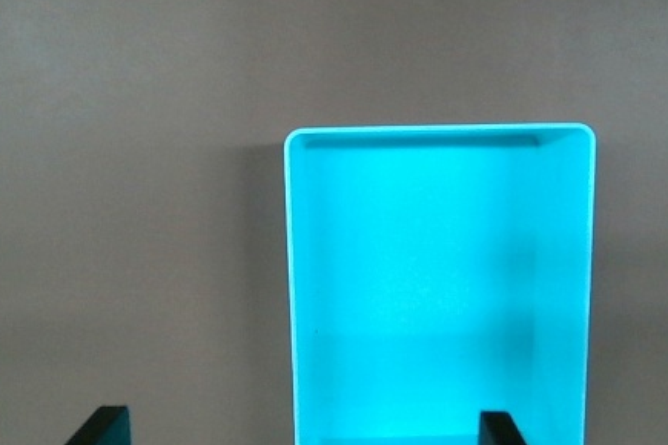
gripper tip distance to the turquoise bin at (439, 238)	40.6 cm
